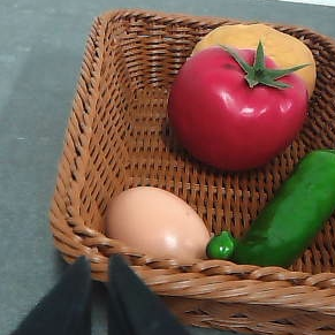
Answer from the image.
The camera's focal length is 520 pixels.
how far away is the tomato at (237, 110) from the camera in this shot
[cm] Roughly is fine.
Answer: About 31 cm from the camera.
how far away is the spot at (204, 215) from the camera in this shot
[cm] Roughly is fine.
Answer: About 31 cm from the camera.
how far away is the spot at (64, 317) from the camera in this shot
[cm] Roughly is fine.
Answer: About 9 cm from the camera.
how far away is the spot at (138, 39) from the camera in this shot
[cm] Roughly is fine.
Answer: About 43 cm from the camera.
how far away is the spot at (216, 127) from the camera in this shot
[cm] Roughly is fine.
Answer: About 31 cm from the camera.
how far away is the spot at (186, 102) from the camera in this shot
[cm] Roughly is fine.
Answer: About 32 cm from the camera.
